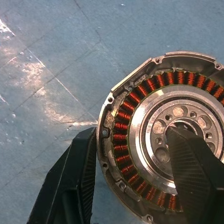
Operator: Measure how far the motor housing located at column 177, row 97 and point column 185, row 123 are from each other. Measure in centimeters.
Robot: Roughly 1.6 centimetres
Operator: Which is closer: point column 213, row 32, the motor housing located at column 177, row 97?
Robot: The motor housing located at column 177, row 97
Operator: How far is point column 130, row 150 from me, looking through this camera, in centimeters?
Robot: Roughly 10.7 centimetres
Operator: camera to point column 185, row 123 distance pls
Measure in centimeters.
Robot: Roughly 11.2 centimetres
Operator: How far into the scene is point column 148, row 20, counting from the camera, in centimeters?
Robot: Roughly 16.4 centimetres
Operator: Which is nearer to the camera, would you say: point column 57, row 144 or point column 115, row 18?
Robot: Point column 57, row 144
